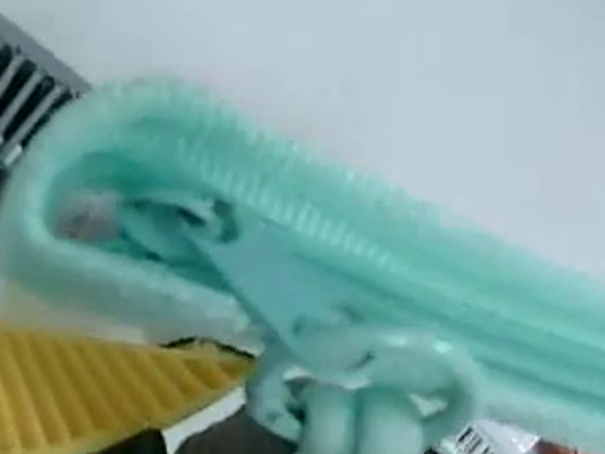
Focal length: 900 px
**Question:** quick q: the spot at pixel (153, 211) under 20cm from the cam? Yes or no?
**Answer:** yes

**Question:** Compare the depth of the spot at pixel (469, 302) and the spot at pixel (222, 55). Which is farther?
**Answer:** The spot at pixel (222, 55), it's more distant.

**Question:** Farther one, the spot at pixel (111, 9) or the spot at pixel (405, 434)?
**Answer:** The spot at pixel (111, 9), by depth.

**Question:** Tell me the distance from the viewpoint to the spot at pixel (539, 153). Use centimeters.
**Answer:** The spot at pixel (539, 153) sits about 40.0cm away.

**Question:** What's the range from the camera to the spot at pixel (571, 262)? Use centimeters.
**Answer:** Close to 38.1cm.

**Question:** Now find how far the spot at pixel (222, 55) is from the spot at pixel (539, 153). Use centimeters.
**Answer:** They're about 14.2cm apart.

